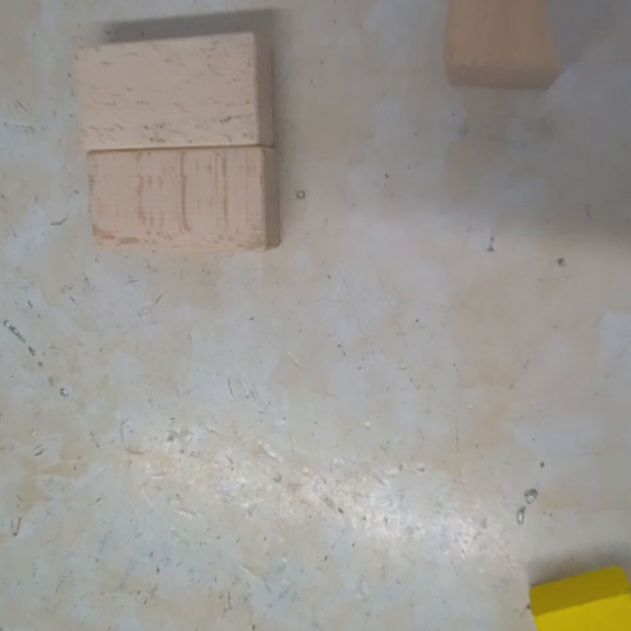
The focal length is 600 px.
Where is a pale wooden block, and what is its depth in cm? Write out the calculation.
Location: (169, 92)
Edges: (76, 95), (272, 88)
Apparent size = sqrt((272 - 76)^2 + (95 - 88)^2) = 196 px
True size ≈ 6.2 cm
Depth = focal length * true size / apparent size = 600 * 6.2 / 196 = 19.0 cm
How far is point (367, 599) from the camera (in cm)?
20.9
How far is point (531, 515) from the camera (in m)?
0.190
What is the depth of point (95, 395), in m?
0.221
